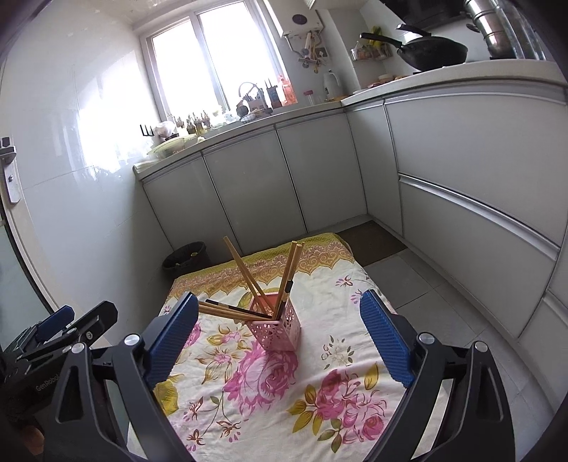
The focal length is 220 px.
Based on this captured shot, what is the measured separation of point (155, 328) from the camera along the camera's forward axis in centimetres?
7.9

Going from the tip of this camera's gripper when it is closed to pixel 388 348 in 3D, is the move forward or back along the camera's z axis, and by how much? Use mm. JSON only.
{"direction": "back", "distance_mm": 50}

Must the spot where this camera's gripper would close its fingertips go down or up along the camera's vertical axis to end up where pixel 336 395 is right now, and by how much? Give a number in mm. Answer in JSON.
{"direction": "down", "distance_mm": 219}

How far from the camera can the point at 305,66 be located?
1.304m

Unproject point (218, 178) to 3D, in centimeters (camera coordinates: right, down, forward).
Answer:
(-32.3, -29.6, 109.5)

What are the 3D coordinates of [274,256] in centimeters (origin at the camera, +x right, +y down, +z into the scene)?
(-1.8, 6.8, 70.9)

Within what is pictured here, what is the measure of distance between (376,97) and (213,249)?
1.153 metres

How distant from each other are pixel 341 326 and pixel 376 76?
1.543 m

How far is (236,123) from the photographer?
1.453 meters

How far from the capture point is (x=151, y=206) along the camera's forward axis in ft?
3.595

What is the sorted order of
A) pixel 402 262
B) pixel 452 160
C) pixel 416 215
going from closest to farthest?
pixel 452 160 → pixel 416 215 → pixel 402 262

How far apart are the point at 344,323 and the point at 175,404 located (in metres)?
0.391

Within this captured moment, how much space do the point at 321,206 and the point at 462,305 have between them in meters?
0.902

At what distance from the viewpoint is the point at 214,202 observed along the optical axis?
1.142 meters

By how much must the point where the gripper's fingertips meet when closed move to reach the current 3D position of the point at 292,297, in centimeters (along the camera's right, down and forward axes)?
(2.8, 11.8, 39.4)

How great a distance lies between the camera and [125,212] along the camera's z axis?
835 mm

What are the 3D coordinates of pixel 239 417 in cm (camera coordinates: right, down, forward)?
(-7.0, 31.2, 27.2)

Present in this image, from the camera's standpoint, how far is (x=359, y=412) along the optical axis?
0.231 meters

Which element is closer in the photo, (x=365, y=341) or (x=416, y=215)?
(x=365, y=341)

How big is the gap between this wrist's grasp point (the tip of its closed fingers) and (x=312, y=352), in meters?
0.307

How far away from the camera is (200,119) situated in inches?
57.24

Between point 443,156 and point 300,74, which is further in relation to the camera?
point 300,74

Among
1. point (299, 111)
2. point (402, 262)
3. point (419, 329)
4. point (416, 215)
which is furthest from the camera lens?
point (299, 111)

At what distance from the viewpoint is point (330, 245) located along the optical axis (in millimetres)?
671

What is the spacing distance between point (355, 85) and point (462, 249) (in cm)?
125.4

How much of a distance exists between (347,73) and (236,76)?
0.865 meters

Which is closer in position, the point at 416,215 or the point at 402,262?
the point at 416,215
